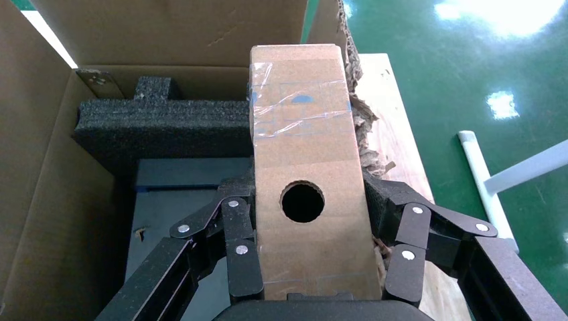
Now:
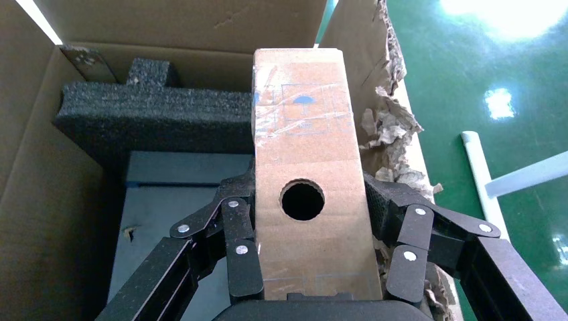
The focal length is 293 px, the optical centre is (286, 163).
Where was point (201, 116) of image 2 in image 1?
[200, 123]
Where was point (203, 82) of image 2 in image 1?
[202, 94]
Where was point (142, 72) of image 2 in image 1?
[147, 88]
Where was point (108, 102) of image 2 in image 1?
[119, 115]
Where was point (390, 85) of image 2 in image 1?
[351, 84]
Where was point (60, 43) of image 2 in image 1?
[76, 66]
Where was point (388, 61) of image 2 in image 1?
[347, 64]
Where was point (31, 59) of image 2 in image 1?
[53, 82]
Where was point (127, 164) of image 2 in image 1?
[136, 171]
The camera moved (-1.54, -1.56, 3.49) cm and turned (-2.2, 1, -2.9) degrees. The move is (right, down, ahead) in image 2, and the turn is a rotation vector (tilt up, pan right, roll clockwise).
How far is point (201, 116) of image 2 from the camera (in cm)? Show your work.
Same point in image 1: (200, 123)
Lens distortion: small
Without the rotation = (200, 123) rotated by (2.2, -1, 2.9) degrees = (196, 107)
Shift in y = 107 - 116 = -9 px, too small to triangulate
Depth by eye ~ 31.2 cm
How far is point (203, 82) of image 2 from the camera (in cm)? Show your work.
Same point in image 1: (202, 94)
Lens distortion: small
Without the rotation = (202, 94) rotated by (2.2, -1, 2.9) degrees = (200, 77)
Shift in y = 77 - 82 = -5 px, too small to triangulate
Depth by eye ~ 37.4 cm
